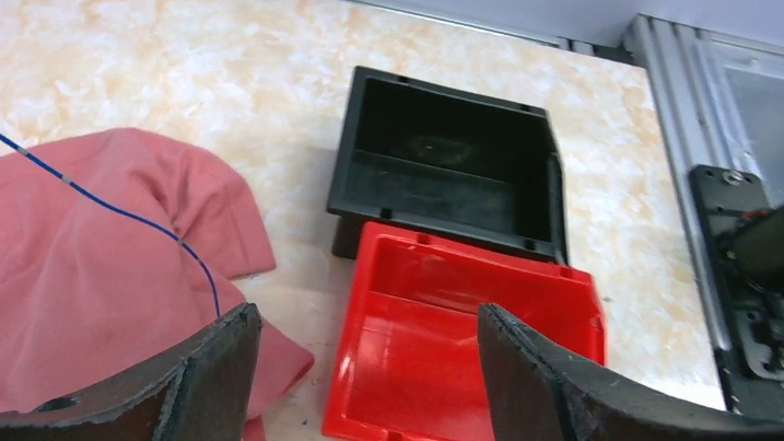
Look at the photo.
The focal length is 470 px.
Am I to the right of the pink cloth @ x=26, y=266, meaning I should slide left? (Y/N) Y
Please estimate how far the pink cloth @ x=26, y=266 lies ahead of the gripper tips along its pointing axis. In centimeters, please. 10.3 cm
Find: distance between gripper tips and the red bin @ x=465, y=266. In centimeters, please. 14.8 cm
